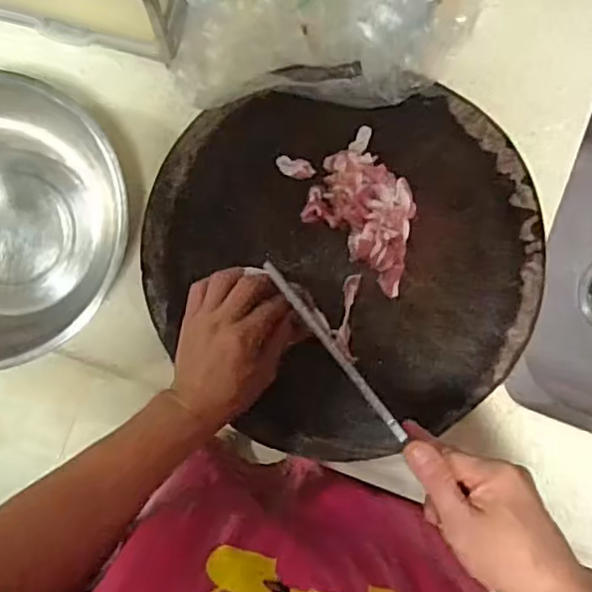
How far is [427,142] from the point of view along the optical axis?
586mm

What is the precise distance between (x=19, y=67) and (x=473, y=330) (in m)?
0.509

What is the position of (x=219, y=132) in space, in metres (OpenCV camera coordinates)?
(-0.073, -0.154, 0.580)

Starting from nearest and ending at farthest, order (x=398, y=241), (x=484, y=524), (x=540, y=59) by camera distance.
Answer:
1. (x=484, y=524)
2. (x=398, y=241)
3. (x=540, y=59)

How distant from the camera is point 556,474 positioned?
61.1 cm

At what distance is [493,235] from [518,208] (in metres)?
0.034

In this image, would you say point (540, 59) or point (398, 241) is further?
point (540, 59)

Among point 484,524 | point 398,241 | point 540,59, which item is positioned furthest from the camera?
point 540,59

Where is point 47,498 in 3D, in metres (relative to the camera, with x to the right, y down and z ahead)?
(-0.172, 0.139, 0.420)

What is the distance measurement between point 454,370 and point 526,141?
252 mm

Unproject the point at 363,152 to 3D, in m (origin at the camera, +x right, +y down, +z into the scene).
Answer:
(0.061, -0.134, 0.584)

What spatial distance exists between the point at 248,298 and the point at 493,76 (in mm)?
362

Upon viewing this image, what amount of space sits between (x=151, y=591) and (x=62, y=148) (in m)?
0.400

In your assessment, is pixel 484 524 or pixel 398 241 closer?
pixel 484 524

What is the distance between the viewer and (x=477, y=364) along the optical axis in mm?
575

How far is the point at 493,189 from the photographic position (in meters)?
0.584

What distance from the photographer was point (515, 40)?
65.4 centimetres

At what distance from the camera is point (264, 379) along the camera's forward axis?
525 mm

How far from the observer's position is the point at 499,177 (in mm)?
589

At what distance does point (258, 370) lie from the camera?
20.17 inches

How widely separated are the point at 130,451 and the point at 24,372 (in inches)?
39.72

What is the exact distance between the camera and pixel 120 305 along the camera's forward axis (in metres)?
0.603

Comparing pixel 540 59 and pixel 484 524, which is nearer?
pixel 484 524
